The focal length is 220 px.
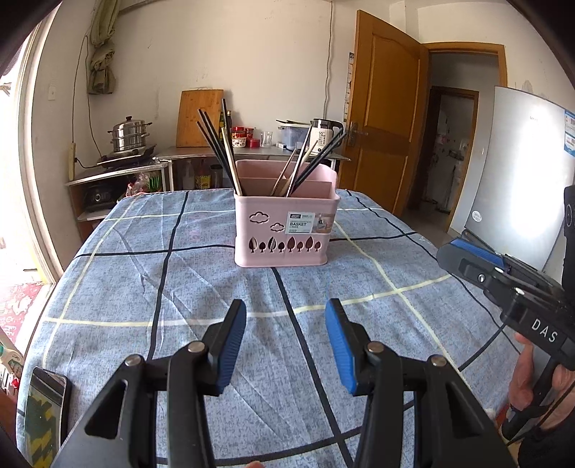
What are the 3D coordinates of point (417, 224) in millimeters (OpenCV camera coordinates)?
(1738, -301, 2511)

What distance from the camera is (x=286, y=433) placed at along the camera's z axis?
0.135 m

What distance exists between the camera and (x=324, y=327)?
9.56 inches

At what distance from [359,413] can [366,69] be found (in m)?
1.766

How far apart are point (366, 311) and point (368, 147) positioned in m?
1.529

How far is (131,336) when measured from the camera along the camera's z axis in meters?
0.190

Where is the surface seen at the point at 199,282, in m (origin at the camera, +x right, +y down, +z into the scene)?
(-0.114, 0.047, 0.282)

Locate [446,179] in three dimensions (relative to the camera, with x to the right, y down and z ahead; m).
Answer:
(2.872, -1.210, 3.008)

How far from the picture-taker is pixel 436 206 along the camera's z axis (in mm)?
3110

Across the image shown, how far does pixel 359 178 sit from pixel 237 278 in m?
1.537

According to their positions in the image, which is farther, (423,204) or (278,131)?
(423,204)

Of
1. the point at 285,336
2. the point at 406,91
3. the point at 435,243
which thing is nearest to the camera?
the point at 285,336

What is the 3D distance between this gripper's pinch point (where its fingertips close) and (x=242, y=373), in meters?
0.107

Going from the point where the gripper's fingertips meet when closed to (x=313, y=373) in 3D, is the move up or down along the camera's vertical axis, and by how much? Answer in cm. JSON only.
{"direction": "down", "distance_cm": 8.8}

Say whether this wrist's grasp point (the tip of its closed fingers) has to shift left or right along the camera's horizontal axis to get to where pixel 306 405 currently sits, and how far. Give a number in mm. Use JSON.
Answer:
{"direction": "right", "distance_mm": 20}

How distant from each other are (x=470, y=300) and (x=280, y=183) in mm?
390

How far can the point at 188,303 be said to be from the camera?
0.246 m

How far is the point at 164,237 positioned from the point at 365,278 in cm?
35.3

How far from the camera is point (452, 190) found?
10.061ft

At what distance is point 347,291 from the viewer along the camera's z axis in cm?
29.8

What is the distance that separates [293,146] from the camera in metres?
1.444

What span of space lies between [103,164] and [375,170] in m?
1.905

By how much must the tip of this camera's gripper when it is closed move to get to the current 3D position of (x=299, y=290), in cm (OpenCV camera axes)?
(2.1, 2.2, 16.0)

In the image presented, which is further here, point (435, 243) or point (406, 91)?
point (435, 243)

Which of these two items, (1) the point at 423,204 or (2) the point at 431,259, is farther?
(1) the point at 423,204

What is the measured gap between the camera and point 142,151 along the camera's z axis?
99.1 centimetres

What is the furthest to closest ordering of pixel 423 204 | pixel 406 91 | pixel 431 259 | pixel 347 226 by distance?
pixel 423 204
pixel 406 91
pixel 347 226
pixel 431 259
